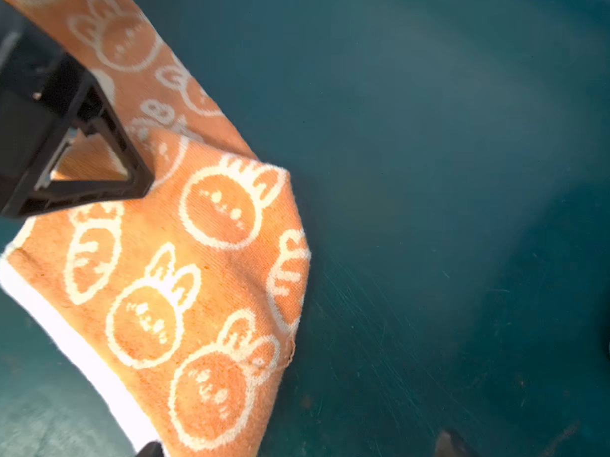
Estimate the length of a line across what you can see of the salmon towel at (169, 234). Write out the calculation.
Actual size: about 16.4 cm
Opposite edges: (42, 326), (269, 164)
Size in the image = sqrt((269 - 42)^2 + (326 - 164)^2) = 279 px
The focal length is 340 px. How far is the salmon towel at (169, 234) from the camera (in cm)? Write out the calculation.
Depth = focal length * actual size / size in the image = 340 * 16.4 / 279 = 20.0 cm
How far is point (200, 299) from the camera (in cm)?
19.2
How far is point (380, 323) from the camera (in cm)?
21.5
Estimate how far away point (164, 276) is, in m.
0.197
